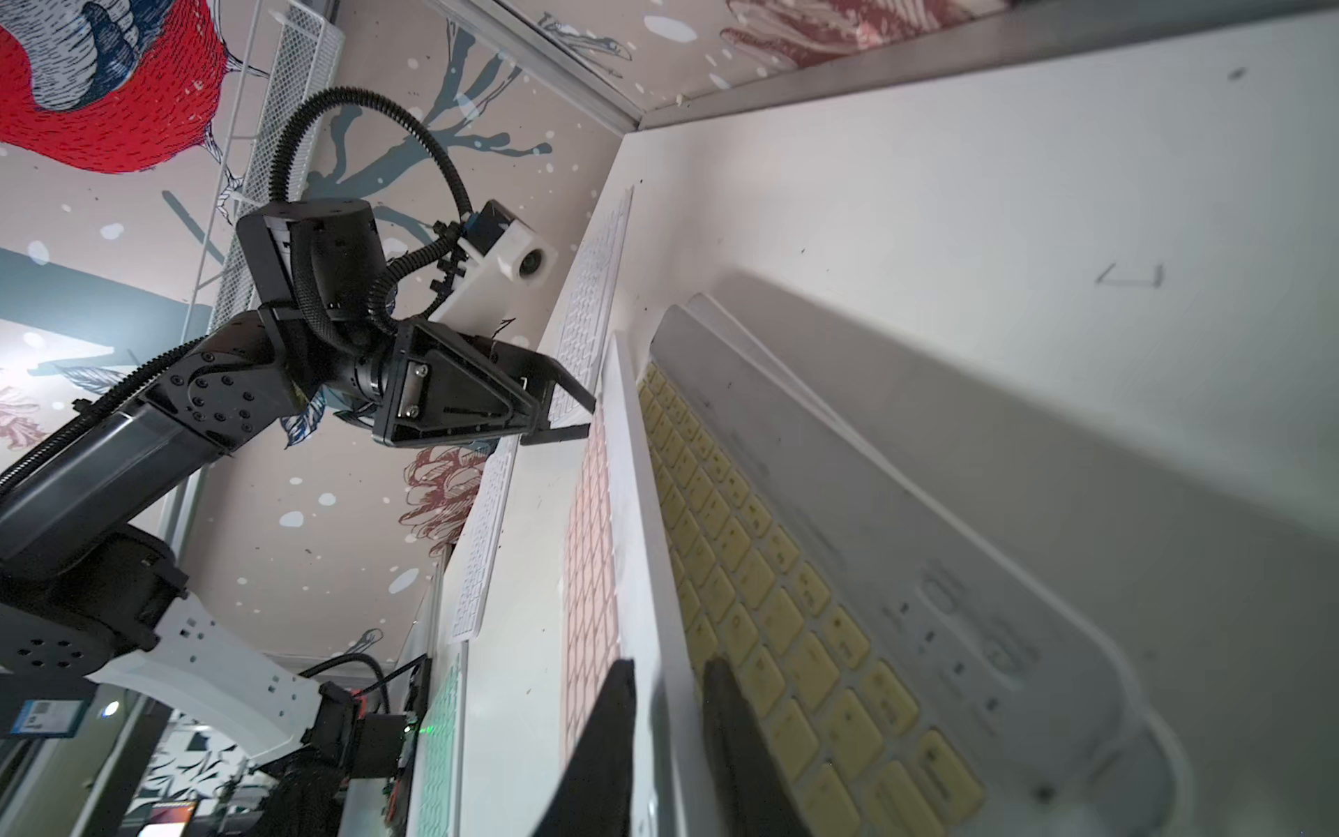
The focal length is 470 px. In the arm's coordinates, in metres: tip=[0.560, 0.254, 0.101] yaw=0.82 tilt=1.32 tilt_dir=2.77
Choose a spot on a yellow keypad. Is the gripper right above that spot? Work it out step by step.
Yellow keypad: pixel (761, 579)
Going straight down, the gripper lands at: (835, 708)
Gap right in the image ≈ -0.021 m
Gap up in the image ≈ 0.037 m
Image right, in the arm's axes = (cos(yaw), sin(yaw)) = (cos(0.82), sin(0.82)) = (0.682, 0.731)
Image up, in the arm's axes = (-sin(yaw), cos(yaw)) = (-0.731, 0.682)
Move = gap right · image right + gap up · image up = -0.021 · (0.682, 0.731) + 0.037 · (-0.731, 0.682) = (-0.041, 0.010) m
Goal = tip + move = (0.560, 0.254) + (-0.041, 0.010) = (0.519, 0.264) m
Distance to move = √((-0.041)² + 0.010²) = 0.042 m
Lined up (within 0.02 m)? 0.042 ≥ 0.02, so no
